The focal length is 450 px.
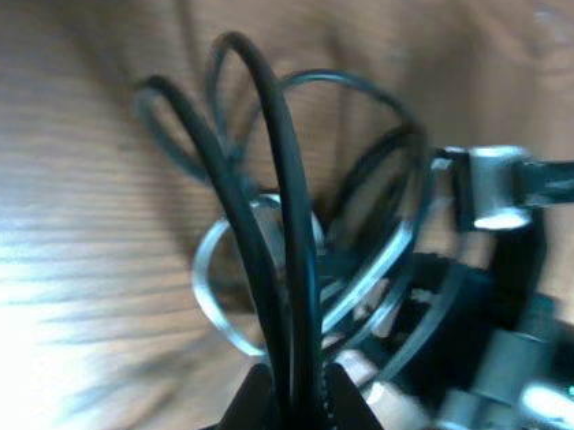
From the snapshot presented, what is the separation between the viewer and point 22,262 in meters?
0.147

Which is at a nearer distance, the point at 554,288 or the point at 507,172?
the point at 507,172

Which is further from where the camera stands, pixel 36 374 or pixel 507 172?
pixel 507 172

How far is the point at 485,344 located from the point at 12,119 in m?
0.187

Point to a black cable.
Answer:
(290, 227)

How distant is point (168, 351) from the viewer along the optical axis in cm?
20.0

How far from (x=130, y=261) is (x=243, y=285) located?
0.063 meters

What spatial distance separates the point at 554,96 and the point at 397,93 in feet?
0.909

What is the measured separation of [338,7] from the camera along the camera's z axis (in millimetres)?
209

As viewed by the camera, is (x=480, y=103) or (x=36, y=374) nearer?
(x=36, y=374)

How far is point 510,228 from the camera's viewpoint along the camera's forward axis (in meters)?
0.198

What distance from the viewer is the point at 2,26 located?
0.413 feet

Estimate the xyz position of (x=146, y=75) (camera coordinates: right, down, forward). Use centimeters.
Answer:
(-4.9, -4.9, 15.8)

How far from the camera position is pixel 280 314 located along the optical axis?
0.080 meters

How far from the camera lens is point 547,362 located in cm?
17.9

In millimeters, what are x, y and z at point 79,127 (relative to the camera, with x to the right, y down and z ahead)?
(-68, -29, 148)

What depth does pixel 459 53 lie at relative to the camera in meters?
0.295

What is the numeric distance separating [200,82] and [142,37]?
0.027 m
